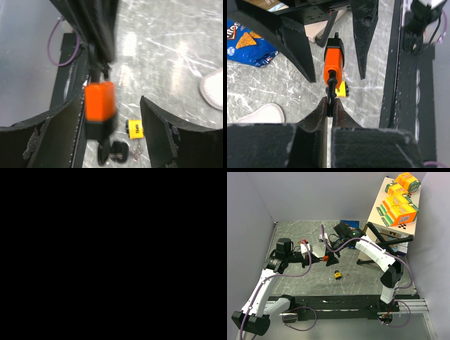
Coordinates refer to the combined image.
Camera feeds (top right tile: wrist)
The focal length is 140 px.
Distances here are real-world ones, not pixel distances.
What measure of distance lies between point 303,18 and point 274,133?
0.16 m

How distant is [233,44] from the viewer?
0.46 meters

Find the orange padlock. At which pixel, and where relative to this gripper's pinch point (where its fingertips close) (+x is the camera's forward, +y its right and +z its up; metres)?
(333, 63), offset (-0.015, 0.001, 0.039)

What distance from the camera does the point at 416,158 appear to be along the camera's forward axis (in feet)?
0.10

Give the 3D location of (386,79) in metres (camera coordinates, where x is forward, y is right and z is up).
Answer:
(0.456, 0.162, 0.019)

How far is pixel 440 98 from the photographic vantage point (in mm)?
419

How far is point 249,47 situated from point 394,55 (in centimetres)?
50.3

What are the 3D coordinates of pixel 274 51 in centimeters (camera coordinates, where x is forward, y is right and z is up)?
(47.5, -22.1, 11.6)

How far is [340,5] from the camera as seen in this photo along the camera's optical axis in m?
0.15

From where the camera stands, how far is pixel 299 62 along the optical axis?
0.529 ft

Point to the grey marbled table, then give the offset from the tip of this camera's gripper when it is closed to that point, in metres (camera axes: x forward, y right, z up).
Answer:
(373, 101), offset (0.273, 0.116, -0.034)

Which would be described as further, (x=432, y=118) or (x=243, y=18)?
(x=432, y=118)

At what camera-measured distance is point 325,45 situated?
49.7 cm

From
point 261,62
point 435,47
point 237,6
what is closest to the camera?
point 237,6

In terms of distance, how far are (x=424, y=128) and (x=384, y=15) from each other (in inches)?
17.67

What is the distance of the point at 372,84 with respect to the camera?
44.4 centimetres

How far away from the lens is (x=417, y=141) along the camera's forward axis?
37.3 centimetres

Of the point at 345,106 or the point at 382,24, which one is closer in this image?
the point at 345,106

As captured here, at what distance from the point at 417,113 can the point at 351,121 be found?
39.4cm
